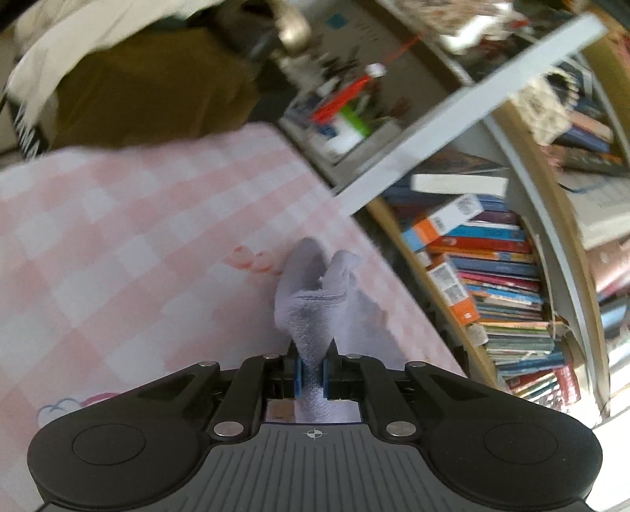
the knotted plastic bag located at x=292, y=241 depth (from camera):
Knotted plastic bag not found
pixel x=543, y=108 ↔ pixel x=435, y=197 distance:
26.0 centimetres
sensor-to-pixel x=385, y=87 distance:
59.6 centimetres
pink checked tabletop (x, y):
x=118, y=244
